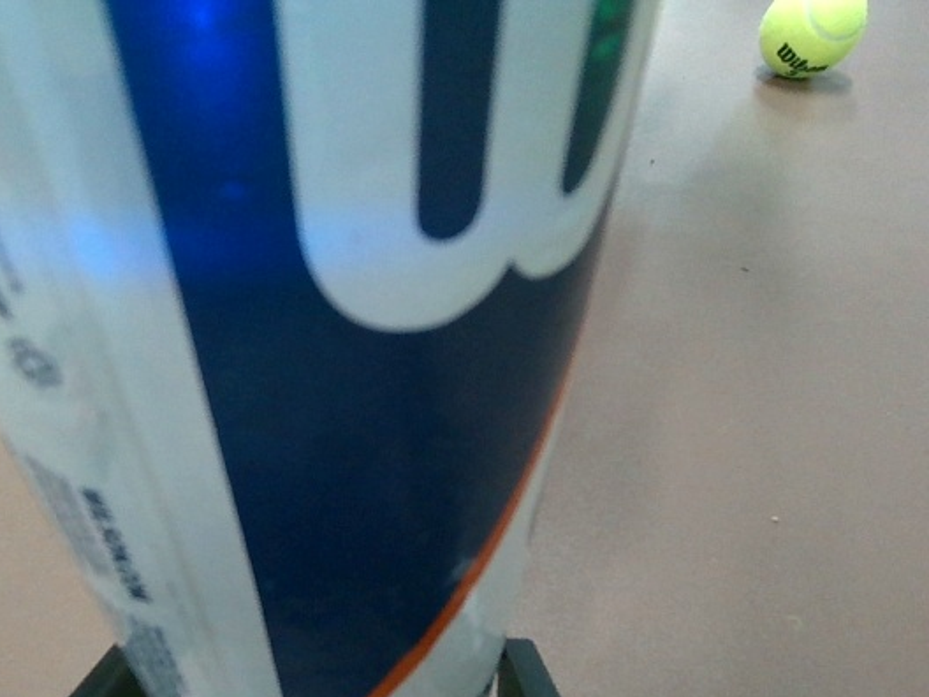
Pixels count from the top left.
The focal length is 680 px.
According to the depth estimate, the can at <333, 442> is 0.061 m from the camera.
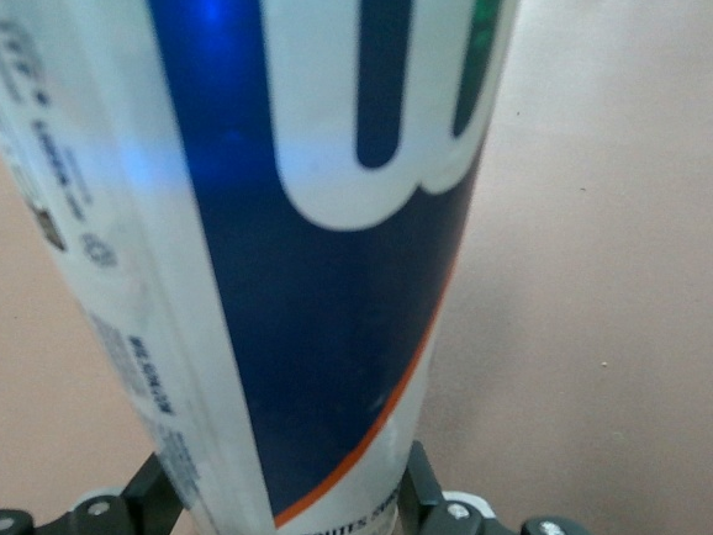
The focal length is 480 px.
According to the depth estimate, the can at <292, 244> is 0.056 m from the camera.
